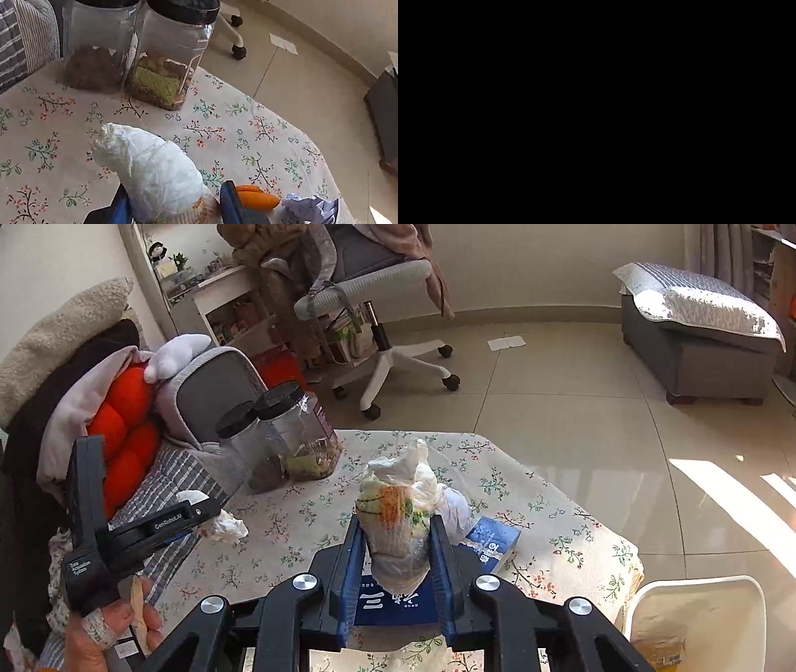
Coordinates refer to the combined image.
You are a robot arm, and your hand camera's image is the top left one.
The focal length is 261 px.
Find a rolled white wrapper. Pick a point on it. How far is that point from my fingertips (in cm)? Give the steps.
Where the fingertips would meet: pixel (176, 193), depth ≈ 13.1 cm
Rolled white wrapper: pixel (159, 175), depth ≈ 10.6 cm
Forward = object depth - fingertip depth = 10.6 - 13.1 = -2.5 cm
Right of the fingertips ≈ -0.7 cm
Down from the fingertips ≈ -1.4 cm
Total distance = sqrt(forward^2 + right^2 + down^2) = sqrt((-2.5)^2 + (-0.7)^2 + (-1.4)^2) = 2.9 cm
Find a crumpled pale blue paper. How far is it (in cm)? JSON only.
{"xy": [313, 217], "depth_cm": 26.6}
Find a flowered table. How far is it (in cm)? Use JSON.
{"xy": [14, 184], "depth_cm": 25.0}
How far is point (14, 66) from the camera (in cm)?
32.0
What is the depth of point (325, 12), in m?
1.336
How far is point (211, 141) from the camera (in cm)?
36.4
